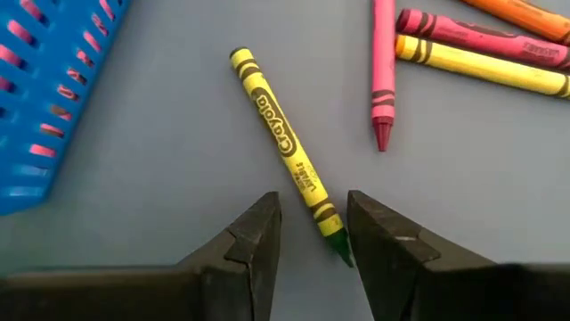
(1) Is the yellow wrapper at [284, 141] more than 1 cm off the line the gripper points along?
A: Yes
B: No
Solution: A
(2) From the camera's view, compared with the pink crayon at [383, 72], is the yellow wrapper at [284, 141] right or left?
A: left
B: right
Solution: A
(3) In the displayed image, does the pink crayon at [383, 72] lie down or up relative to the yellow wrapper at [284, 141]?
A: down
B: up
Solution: B
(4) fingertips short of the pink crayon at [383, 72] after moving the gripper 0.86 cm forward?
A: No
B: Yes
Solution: B
